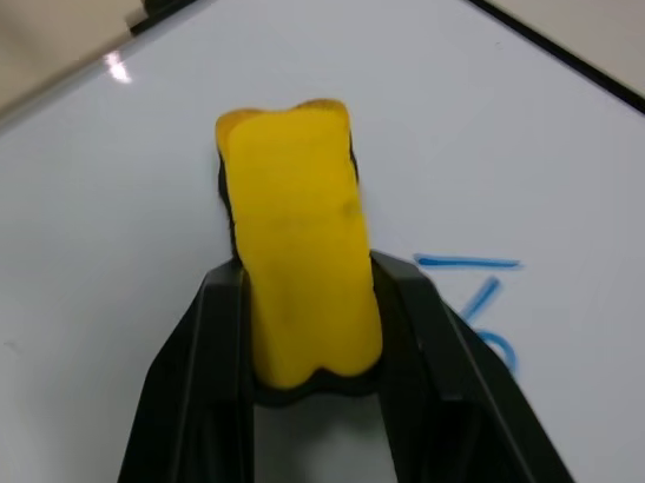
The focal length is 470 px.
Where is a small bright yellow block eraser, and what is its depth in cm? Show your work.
Location: (303, 247)
Opposite edges: (238, 253), (365, 232)
Span in pixels = √((365 − 238)² + (253 − 232)²) = 129 px
Physical span ≈ 2.6 cm
Distance = focal length × physical span ÷ span in pixels = 470 × 2.6 ÷ 129 = 9.5 cm
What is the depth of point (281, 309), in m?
0.086
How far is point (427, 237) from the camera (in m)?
0.120
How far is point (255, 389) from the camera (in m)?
0.086
